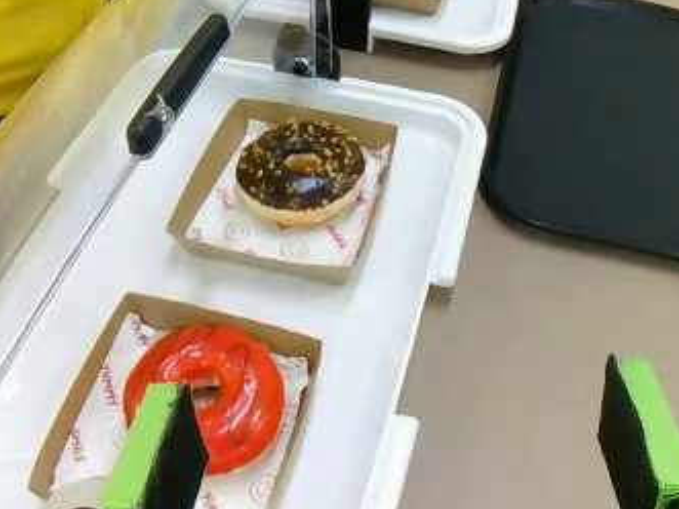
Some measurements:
Suppose the red donut at (216, 358) gets nudged to the left in the picture; would it end up more centred? No.
If you covered the half of the photo that doesn't show the black tray at (632, 132), which half would stay visible, right or left? Right.
